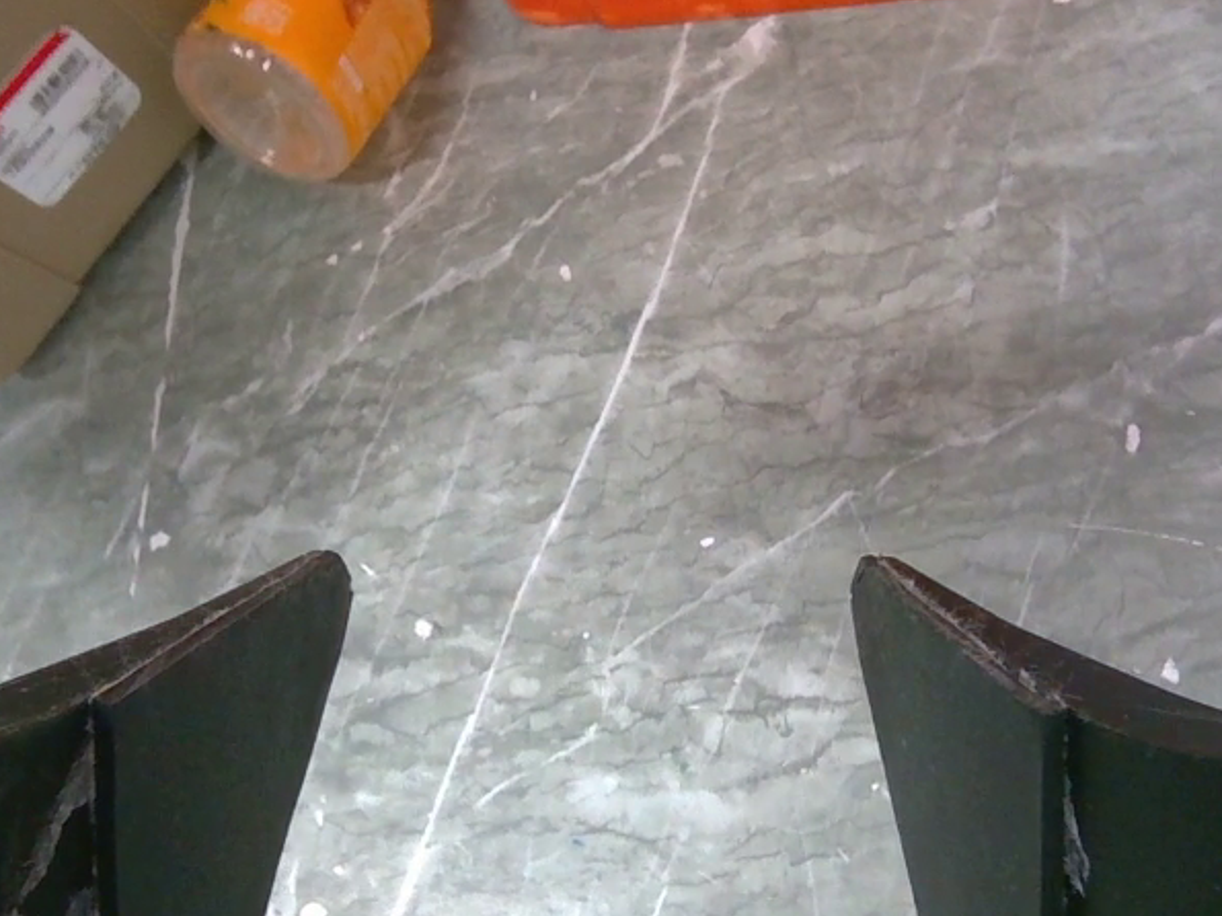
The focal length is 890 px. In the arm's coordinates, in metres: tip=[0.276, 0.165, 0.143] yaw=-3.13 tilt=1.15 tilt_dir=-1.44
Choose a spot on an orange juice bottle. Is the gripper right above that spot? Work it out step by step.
Orange juice bottle: at (300, 48)
Where the gripper would land: (728, 636)
Gap right in the picture ≈ -0.117 m
Gap up in the picture ≈ 0.177 m
Picture right, in the arm's axes = (cos(yaw), sin(yaw)) = (cos(-3.13), sin(-3.13)) = (-1.000, -0.012)
Picture up, in the arm's axes = (-sin(yaw), cos(yaw)) = (0.012, -1.000)
Move = gap right * picture right + gap up * picture up = -0.117 * (-1.000, -0.012) + 0.177 * (0.012, -1.000) = (0.119, -0.176) m
New position = tip + move = (0.276, 0.165) + (0.119, -0.176) = (0.395, -0.011) m
Distance to move = sqrt(0.119^2 + (-0.176)^2) = 0.212 m
Lined up (within 0.02 m)? 0.212 >= 0.02, so no
